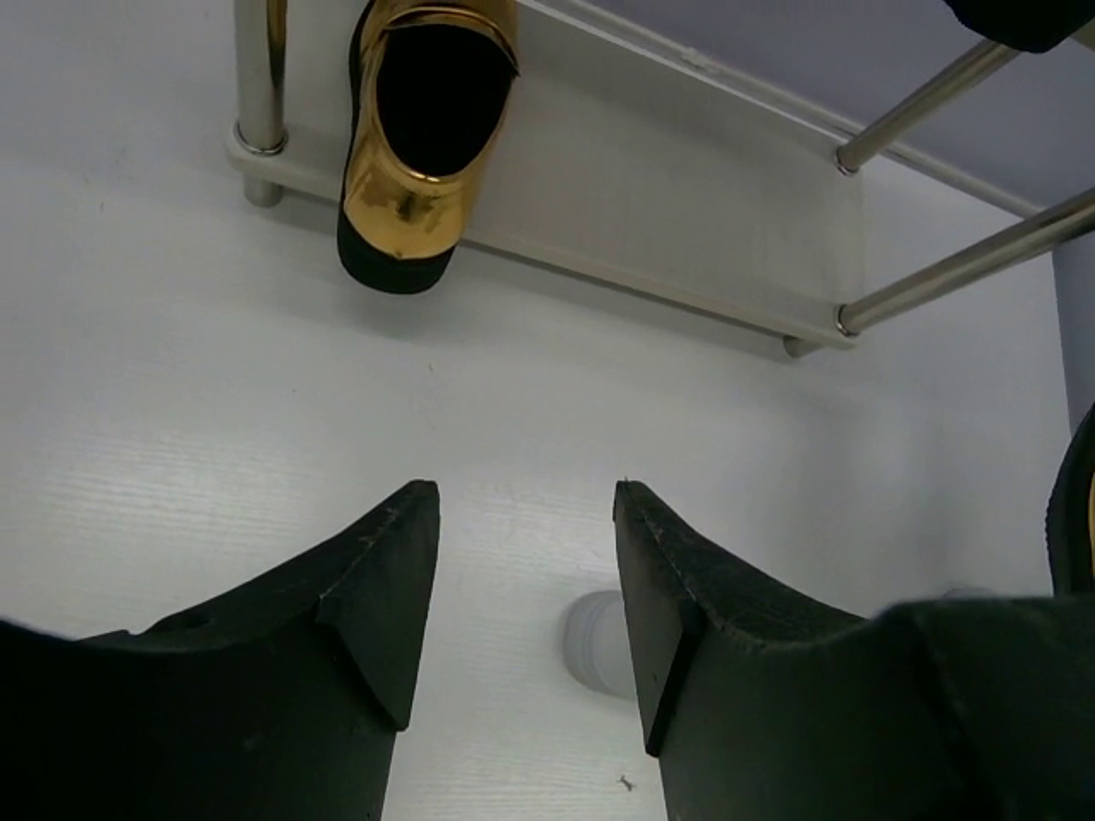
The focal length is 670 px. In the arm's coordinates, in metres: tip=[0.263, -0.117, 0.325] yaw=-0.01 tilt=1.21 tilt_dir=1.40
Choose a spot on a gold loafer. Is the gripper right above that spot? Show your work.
Gold loafer: pixel (432, 64)
Where the gripper would land: (357, 573)
Gap right in the picture ≈ 0.001 m
Gap up in the picture ≈ 0.267 m
Picture right, in the arm's axes = (cos(yaw), sin(yaw)) = (cos(-0.01), sin(-0.01)) = (1.000, -0.010)
Picture up, in the arm's axes = (-sin(yaw), cos(yaw)) = (0.010, 1.000)
Move = gap right × picture right + gap up × picture up = 0.001 × (1.000, -0.010) + 0.267 × (0.010, 1.000) = (0.004, 0.267) m
Target = tip + move = (0.263, -0.117) + (0.004, 0.267) = (0.267, 0.150) m
Distance to move = √(0.004² + 0.267²) = 0.267 m
Lined up (within 0.02 m)? 0.267 ≥ 0.02, so no
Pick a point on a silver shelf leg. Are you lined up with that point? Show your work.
Silver shelf leg: pixel (252, 64)
Where the gripper would land: (357, 573)
Gap right in the picture ≈ -0.087 m
Gap up in the picture ≈ 0.245 m
Picture right, in the arm's axes = (cos(yaw), sin(yaw)) = (cos(-0.01), sin(-0.01)) = (1.000, -0.010)
Picture up, in the arm's axes = (-sin(yaw), cos(yaw)) = (0.010, 1.000)
Move = gap right × picture right + gap up × picture up = -0.087 × (1.000, -0.010) + 0.245 × (0.010, 1.000) = (-0.085, 0.246) m
Target = tip + move = (0.263, -0.117) + (-0.085, 0.246) = (0.178, 0.129) m
Distance to move = √((-0.085)² + 0.246²) = 0.260 m
Lined up (within 0.02 m)? 0.260 ≥ 0.02, so no
